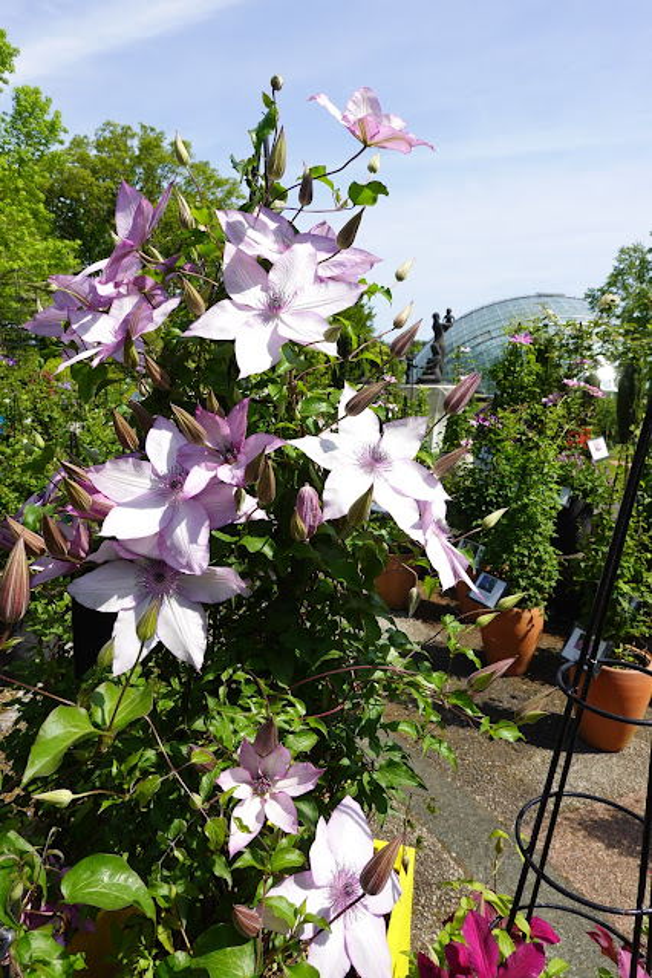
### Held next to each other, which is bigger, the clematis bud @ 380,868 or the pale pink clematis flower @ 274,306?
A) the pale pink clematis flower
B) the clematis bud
A

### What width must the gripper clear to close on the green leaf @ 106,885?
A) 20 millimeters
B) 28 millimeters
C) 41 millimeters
C

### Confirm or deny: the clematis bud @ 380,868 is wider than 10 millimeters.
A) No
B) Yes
B

